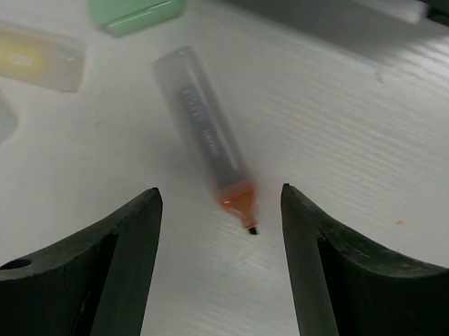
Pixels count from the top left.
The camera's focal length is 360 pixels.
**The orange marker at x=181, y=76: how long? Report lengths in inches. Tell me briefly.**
That's around 4.1 inches.

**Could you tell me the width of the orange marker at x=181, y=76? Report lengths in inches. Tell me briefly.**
It measures about 0.8 inches.

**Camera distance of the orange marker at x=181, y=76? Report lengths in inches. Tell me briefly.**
Maybe 7.3 inches.

